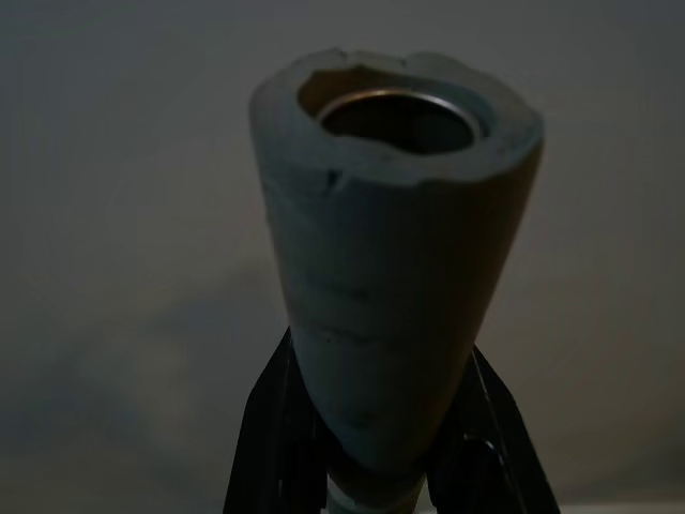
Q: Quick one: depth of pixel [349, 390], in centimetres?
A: Pixel [349, 390] sits about 6.2 centimetres away.
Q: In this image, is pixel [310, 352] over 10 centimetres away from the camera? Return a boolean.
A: false
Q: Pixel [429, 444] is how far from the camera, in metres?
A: Approximately 0.071 metres.
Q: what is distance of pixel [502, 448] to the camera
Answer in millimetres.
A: Maybe 64 millimetres.
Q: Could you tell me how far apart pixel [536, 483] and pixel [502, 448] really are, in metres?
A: Somewhere around 0.006 metres.
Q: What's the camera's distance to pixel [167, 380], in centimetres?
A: The camera is 30.4 centimetres from pixel [167, 380].
